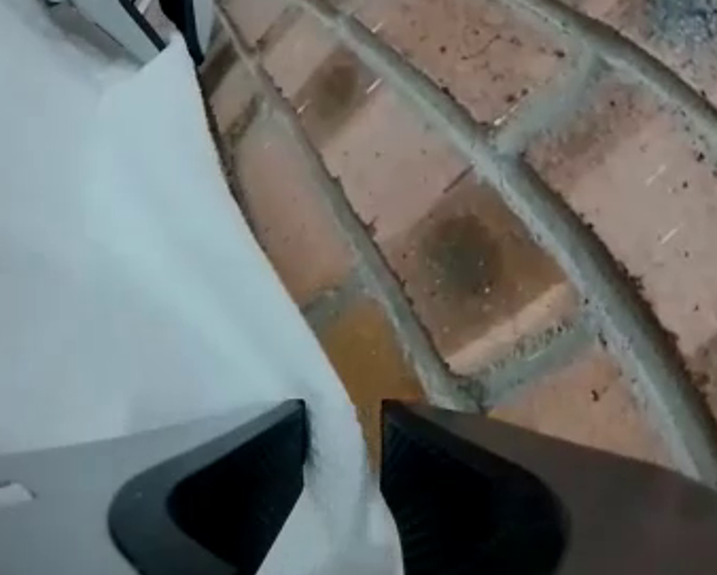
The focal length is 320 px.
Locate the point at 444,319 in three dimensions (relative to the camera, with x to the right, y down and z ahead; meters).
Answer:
(0.030, 0.011, 0.110)

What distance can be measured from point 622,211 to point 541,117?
4.0 cm

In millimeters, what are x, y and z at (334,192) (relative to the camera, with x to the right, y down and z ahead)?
(-11, -44, 141)

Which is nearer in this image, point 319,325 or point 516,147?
point 516,147

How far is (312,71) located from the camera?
15.3 centimetres

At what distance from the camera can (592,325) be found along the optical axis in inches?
3.27

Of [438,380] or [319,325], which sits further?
[319,325]

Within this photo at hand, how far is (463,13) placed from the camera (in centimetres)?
10.3

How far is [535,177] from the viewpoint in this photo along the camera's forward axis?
9.2 centimetres

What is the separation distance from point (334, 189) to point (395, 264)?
4.8 centimetres

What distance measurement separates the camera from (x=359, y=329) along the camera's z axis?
131 mm

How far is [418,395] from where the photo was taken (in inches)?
4.53

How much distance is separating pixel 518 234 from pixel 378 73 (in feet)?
0.318

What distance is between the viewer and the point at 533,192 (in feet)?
0.306

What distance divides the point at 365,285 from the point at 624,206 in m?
0.095

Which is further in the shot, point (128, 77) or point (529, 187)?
point (128, 77)

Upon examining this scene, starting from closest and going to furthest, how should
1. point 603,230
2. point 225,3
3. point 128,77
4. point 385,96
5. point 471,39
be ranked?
point 603,230, point 471,39, point 385,96, point 128,77, point 225,3

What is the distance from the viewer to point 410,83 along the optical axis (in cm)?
11.8

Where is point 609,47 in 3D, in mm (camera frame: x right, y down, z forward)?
(86, -78, 74)

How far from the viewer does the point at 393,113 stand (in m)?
0.123

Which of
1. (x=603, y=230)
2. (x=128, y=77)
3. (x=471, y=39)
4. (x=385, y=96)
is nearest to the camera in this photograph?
(x=603, y=230)

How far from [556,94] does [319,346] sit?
13.5 centimetres

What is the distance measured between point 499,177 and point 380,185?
48 millimetres
